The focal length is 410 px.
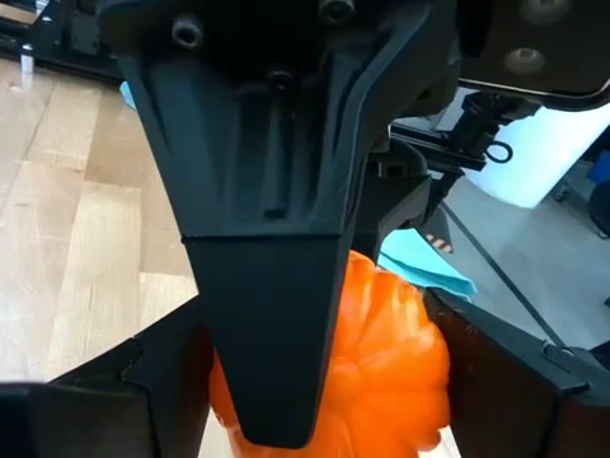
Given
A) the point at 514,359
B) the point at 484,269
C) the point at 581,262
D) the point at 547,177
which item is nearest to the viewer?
the point at 514,359

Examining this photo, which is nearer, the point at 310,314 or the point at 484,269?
the point at 310,314

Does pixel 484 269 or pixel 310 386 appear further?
pixel 484 269

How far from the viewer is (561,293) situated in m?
2.343

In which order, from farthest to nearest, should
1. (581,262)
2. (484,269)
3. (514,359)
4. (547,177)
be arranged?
(547,177) → (581,262) → (484,269) → (514,359)

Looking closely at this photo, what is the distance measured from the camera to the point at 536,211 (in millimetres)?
3268

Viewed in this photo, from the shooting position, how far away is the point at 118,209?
319 millimetres

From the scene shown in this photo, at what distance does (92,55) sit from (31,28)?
2.83 inches

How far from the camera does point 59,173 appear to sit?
0.322 metres

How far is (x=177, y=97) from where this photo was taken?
0.229ft

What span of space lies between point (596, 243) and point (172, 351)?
3836 mm

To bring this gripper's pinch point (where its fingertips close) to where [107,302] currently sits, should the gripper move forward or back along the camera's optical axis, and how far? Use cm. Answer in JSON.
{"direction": "forward", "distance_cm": 14.1}

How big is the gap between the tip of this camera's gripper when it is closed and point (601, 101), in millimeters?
101

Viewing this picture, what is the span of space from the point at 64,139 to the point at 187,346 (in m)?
0.363

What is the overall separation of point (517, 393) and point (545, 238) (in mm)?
3261

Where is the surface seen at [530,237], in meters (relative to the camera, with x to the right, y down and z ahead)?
(1.493, 0.056, 2.823)

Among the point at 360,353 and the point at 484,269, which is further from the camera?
the point at 484,269

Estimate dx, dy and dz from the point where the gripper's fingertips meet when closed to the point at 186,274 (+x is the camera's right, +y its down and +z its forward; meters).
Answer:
(-0.090, 0.013, 0.185)

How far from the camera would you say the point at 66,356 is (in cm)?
21.5

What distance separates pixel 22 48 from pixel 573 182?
12.970 ft

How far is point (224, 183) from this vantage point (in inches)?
2.71

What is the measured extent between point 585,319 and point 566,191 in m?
1.632

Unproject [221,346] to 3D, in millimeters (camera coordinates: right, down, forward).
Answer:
(-15, 21, 72)

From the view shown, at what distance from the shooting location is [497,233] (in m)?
2.644

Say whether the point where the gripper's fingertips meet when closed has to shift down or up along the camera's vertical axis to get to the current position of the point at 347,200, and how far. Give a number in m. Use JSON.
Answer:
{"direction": "up", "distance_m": 0.025}

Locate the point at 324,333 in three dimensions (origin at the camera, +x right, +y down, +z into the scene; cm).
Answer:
(0.3, 1.8, 7.2)

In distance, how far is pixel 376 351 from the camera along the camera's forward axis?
78mm
